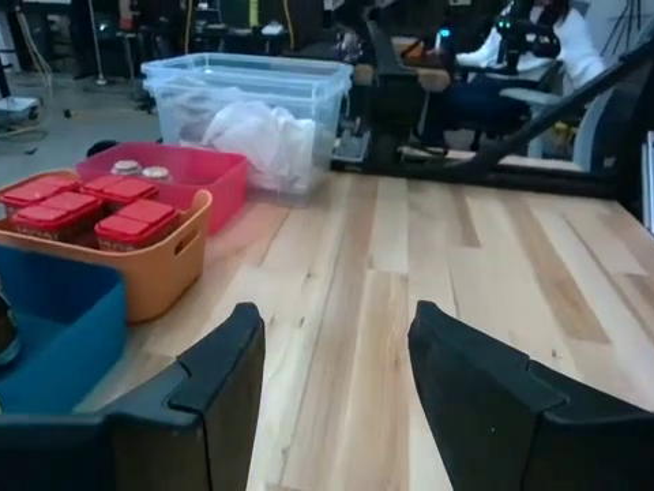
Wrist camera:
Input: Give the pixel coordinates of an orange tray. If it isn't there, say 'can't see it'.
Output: column 162, row 270
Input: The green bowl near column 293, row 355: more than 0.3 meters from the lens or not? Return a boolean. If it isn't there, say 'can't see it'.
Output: can't see it
